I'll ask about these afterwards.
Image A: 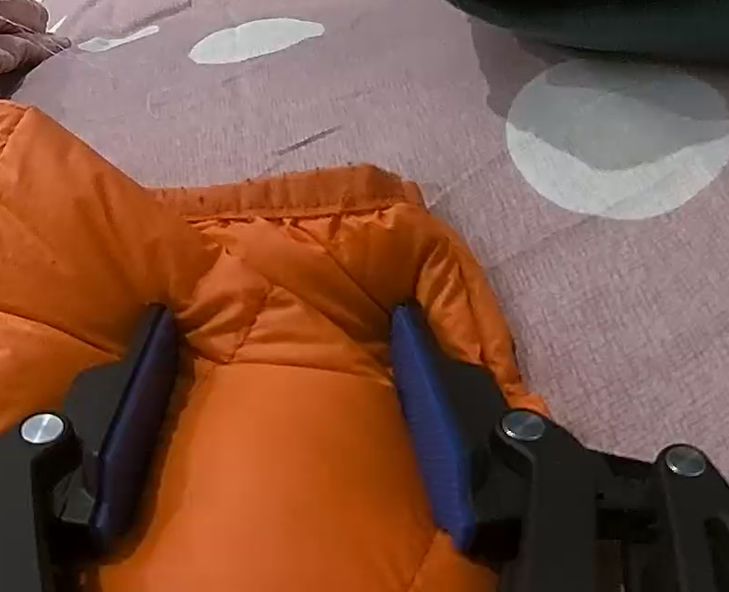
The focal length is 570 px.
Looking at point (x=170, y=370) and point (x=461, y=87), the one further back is point (x=461, y=87).
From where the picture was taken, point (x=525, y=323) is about 11 cm away.
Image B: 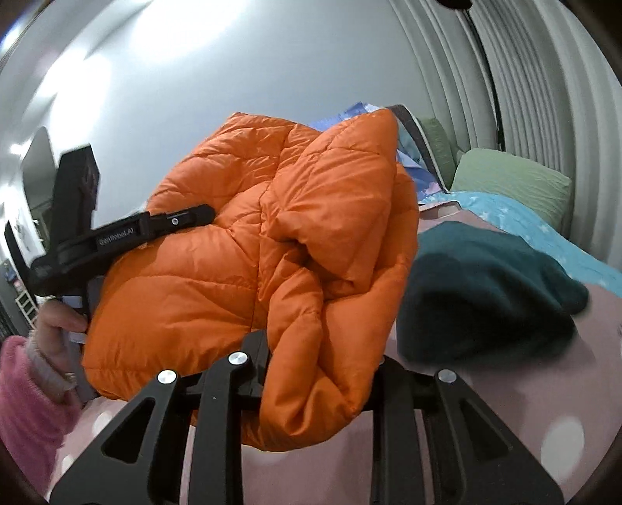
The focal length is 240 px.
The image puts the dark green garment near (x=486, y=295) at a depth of 15 cm.
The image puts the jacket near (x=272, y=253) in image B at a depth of 10 cm.
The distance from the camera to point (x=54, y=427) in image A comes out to 7 cm.
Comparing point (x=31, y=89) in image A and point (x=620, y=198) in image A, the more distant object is point (x=31, y=89) in image A.
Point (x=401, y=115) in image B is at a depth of 90 cm.
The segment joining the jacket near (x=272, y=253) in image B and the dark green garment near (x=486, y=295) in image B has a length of 17 cm.
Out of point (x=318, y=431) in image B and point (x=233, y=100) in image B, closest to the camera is point (x=318, y=431) in image B.
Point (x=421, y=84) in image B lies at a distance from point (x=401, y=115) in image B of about 43 cm.
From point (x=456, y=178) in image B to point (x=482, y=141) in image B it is 26 cm.
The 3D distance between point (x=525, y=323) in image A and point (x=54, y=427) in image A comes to 9 cm.
